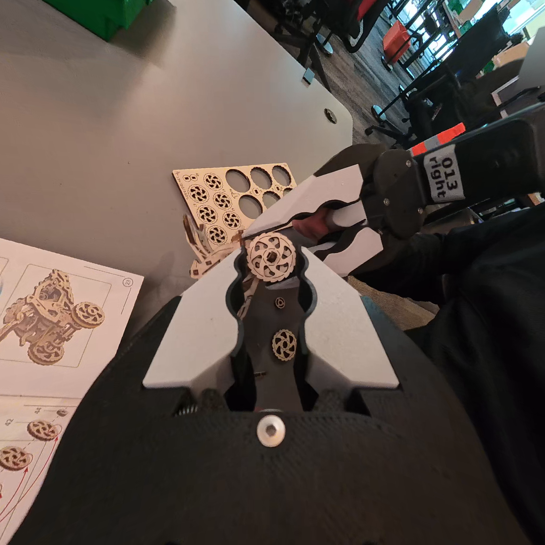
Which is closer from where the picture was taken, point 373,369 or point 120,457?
point 120,457

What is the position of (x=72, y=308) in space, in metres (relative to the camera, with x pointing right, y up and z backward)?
(-0.128, -0.023, -0.146)

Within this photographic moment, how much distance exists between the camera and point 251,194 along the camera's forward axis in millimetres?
278

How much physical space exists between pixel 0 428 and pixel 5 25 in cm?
30.9

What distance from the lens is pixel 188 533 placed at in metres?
0.037

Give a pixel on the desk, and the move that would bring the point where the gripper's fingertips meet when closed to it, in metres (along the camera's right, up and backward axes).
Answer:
[118, 132], offset (-0.146, 0.116, -0.064)

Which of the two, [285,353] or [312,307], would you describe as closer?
[312,307]

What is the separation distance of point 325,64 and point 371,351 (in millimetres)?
2992

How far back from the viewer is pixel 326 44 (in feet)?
7.433

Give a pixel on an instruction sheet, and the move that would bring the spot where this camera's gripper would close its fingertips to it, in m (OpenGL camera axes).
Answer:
(59, 318), offset (-0.133, -0.044, 0.009)

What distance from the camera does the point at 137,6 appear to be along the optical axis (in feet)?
0.759

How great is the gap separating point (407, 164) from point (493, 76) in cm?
234.1

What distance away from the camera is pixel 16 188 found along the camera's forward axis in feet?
0.539

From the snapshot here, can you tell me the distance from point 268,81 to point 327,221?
323mm

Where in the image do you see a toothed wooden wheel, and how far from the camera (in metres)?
(270,259), 0.148 metres

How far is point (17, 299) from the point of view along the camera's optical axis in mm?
135

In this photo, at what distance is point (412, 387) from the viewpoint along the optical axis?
61 mm

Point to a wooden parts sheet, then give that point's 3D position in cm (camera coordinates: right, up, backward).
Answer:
(233, 196), at (-4.5, 8.7, -26.2)

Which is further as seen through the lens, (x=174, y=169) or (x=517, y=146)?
(x=174, y=169)

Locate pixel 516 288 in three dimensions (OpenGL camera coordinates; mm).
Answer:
(235, -15, -220)

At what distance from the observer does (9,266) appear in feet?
0.445
